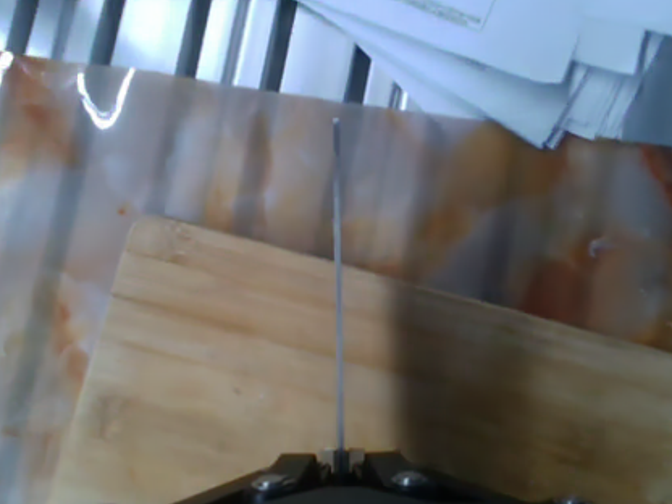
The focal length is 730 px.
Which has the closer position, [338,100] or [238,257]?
[238,257]

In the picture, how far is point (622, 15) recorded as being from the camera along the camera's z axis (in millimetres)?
336

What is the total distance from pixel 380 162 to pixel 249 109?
66 millimetres

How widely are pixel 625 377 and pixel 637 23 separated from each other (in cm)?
16.2

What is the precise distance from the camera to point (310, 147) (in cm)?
33.8

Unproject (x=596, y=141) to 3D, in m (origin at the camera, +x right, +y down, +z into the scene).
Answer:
(0.121, -0.051, 0.336)

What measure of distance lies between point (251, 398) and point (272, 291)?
0.046m

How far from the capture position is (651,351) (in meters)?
0.312

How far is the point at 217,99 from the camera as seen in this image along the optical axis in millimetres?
341

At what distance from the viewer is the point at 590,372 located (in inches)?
12.24

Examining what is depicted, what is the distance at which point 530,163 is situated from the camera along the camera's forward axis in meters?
0.336

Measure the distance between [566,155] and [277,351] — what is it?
0.160 metres

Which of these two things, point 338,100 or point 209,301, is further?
point 338,100

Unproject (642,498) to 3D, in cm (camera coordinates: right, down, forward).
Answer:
(12.9, 10.4, 30.5)

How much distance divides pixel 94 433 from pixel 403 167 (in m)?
0.178

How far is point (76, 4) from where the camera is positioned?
1.142 feet

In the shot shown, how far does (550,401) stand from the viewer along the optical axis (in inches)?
12.20

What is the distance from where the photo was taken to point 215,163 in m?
0.337

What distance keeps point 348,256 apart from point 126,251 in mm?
97

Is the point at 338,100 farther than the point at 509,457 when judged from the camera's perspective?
Yes

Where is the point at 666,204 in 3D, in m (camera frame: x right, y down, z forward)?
(0.152, -0.022, 0.333)
